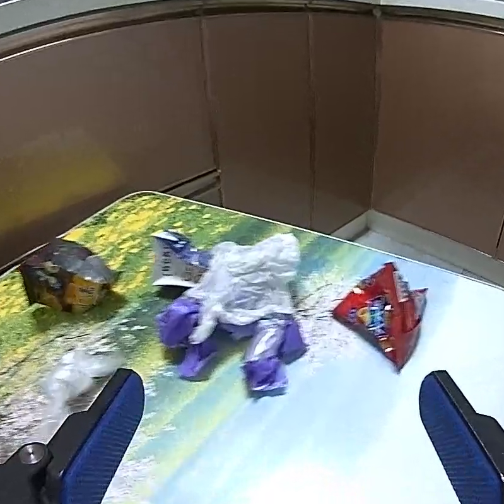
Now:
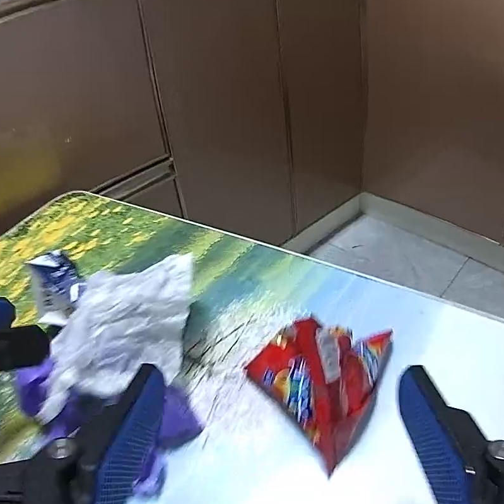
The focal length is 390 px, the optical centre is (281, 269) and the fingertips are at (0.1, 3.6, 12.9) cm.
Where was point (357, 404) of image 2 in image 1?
[413, 325]
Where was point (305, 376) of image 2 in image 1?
[381, 307]
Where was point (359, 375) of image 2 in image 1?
[413, 307]
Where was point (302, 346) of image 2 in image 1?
[380, 285]
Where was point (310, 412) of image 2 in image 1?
[385, 331]
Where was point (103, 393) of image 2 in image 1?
[240, 322]
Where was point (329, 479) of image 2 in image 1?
[398, 376]
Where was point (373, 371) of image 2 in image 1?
[419, 309]
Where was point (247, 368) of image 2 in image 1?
[333, 311]
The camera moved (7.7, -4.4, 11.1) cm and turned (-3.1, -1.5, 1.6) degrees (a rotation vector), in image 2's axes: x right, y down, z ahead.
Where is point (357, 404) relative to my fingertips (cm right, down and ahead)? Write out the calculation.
Match in image 1: (413, 325)
Lens distortion: small
Corrected for the turn = (413, 325) rotated by (3.1, 1.5, -1.6) degrees = (425, 300)
Shift in y = 300 - 404 = -104 px
Pixels from centre = 300 - 269 = 31 px
Depth = (focal length * move down - pixels from centre * move ahead) / shift = (390 * (-4.4) - 31 * 11.1) / (-104) = (-1716 - 344.1) / (-104) = -2060.1 / (-104) = 19.8 cm
Right of the camera: about 4.1 cm
Down from the camera: about 7.2 cm
Offset = (right, down, depth) - fingertips = (4.1, 7.2, 19.8) - (0.1, 3.6, 12.9) = (4.0, 3.6, 6.9) cm
Between the fingers? no
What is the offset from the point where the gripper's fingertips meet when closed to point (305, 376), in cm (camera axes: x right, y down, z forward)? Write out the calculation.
Match in image 1: (381, 307)
Lens distortion: small
Corrected for the turn = (381, 307) rotated by (3.1, 1.5, -1.6) degrees = (392, 283)
Shift in y = 283 - 376 = -93 px
Pixels from centre = 283 - 269 = 14 px
Depth = (focal length * move down - pixels from centre * move ahead) / shift = (390 * (-4.4) - 14 * 11.1) / (-93) = (-1716 - 155.4) / (-93) = -1871.4 / (-93) = 20.1 cm
Right of the camera: about 1.3 cm
Down from the camera: about 5.7 cm
Offset = (right, down, depth) - fingertips = (1.3, 5.7, 20.1) - (0.1, 3.6, 12.9) = (1.2, 2.1, 7.2) cm
Between the fingers? no
